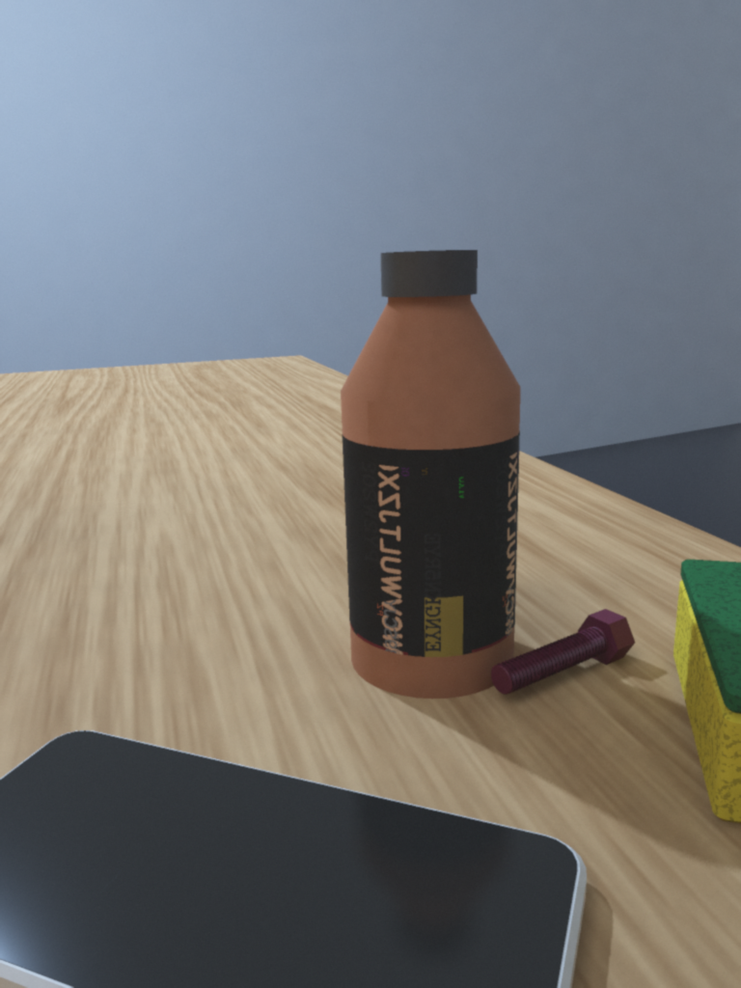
Of the surface at x=183, y=209 and the bottle seen at x=430, y=485, which lies nearer to the camera?
bottle seen at x=430, y=485

Now determine: the bolt seen at x=589, y=644 or the surface at x=164, y=153, which is farther from the camera?
surface at x=164, y=153

whats closer to the camera the surface at x=714, y=91 or the surface at x=76, y=296
surface at x=76, y=296

Estimate the camera's range to the surface at x=383, y=436. (Unit: m) Leave out the unit.
0.23

is the camera less than 6m away from the surface at x=607, y=249
Yes.

Distance from the bolt seen at x=589, y=644 to the bottle seen at x=430, y=485 (m)? Leave out the unit.
0.08

